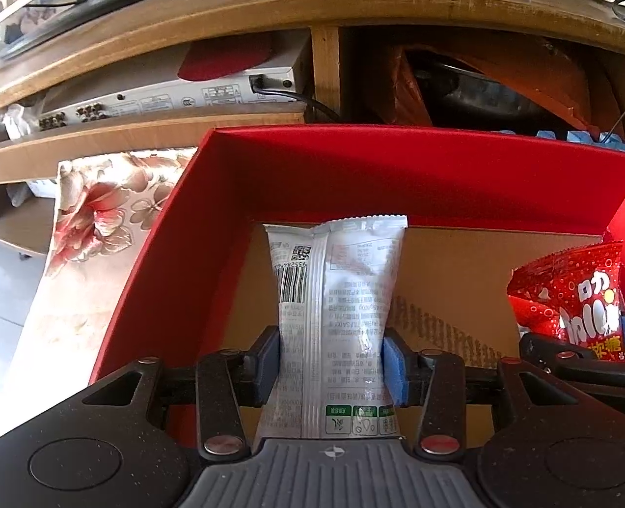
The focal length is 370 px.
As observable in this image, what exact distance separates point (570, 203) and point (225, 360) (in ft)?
0.731

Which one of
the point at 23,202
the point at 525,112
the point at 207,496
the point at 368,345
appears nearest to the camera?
the point at 207,496

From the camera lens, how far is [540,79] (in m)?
0.278

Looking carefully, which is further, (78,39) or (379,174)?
(78,39)

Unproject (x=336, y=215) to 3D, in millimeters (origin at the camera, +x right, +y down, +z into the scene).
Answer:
(15, -24, 232)

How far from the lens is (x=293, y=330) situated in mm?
139

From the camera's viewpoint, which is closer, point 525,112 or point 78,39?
point 78,39

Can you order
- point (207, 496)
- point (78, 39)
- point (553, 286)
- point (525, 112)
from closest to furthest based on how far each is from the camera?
point (207, 496) → point (553, 286) → point (78, 39) → point (525, 112)

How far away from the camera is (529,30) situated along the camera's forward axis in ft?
0.625

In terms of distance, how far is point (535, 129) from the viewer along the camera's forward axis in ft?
1.016

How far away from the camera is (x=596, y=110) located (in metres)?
0.336

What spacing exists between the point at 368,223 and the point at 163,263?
0.092 meters

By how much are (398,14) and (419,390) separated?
21.3 cm

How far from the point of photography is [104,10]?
32.3 centimetres

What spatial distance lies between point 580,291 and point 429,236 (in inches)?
3.93

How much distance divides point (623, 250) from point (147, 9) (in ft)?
1.440

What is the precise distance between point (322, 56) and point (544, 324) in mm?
234

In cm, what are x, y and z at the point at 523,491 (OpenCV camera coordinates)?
(3.3, 3.8, 4.2)

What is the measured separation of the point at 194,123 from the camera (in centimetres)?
25.6

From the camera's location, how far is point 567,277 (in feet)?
0.494

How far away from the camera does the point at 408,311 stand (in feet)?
0.628

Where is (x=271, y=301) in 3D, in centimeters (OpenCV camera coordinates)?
(-2.3, 2.7, 20.5)

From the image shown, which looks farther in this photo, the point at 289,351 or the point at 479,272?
the point at 479,272
